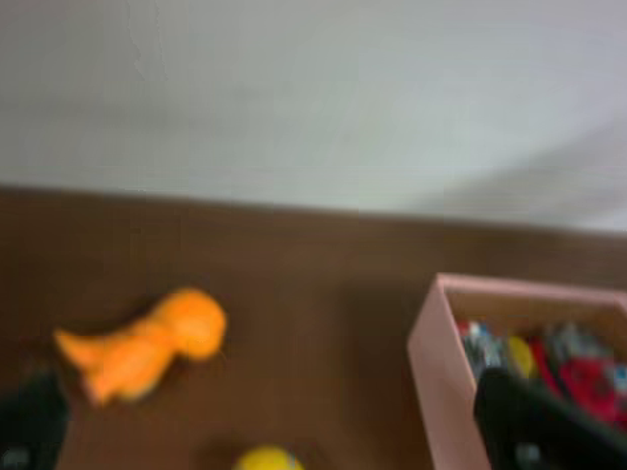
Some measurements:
camera to the spot at 13,222 distance pls
562 millimeters.
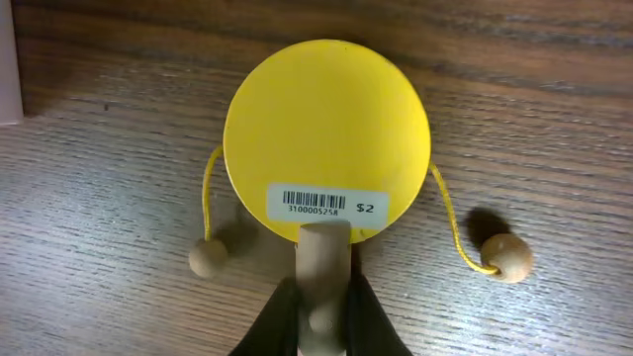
camera to the spot at 435,236 distance pls
92 millimeters.
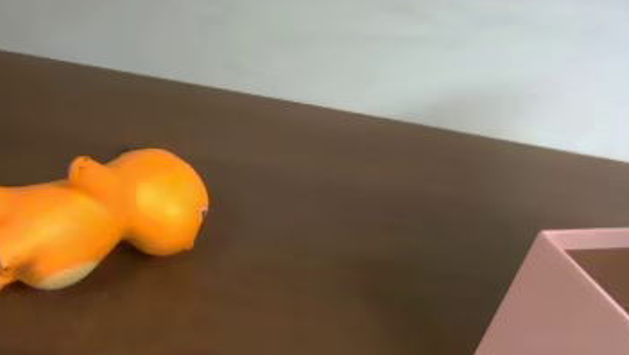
camera to the spot at 429,178 distance pls
543 millimeters.
